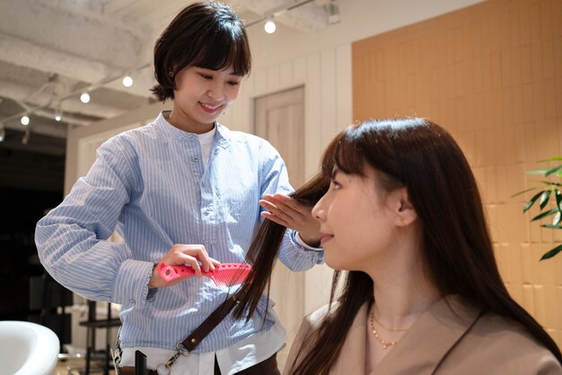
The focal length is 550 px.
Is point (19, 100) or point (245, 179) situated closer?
point (245, 179)

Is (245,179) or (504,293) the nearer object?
(504,293)

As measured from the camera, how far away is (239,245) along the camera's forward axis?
1.36m

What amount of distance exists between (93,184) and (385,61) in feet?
10.7

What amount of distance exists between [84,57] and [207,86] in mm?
3721

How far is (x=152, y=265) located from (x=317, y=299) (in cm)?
330

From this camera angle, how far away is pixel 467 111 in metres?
3.69

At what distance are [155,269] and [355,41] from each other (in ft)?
11.7

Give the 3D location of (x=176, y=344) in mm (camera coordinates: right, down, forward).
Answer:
(-232, 348, 1227)

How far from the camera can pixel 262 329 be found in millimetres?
1353

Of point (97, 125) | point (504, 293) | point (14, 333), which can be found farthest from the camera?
point (97, 125)

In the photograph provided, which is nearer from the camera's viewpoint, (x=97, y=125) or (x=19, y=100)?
(x=19, y=100)

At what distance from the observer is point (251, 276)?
1304 mm

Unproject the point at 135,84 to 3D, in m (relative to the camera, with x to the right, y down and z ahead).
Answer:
(-1.43, -1.00, 5.43)

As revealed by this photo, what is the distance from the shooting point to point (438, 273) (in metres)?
1.08

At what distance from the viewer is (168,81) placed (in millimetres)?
1379

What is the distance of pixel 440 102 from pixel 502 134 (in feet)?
1.61

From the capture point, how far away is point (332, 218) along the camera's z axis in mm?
1075

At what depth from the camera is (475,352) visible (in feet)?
3.12

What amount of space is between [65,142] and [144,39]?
1.32 m

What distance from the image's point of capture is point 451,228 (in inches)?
40.0

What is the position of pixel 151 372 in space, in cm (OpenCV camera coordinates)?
(-28, 41, 121)

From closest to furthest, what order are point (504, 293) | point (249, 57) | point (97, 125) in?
point (504, 293)
point (249, 57)
point (97, 125)
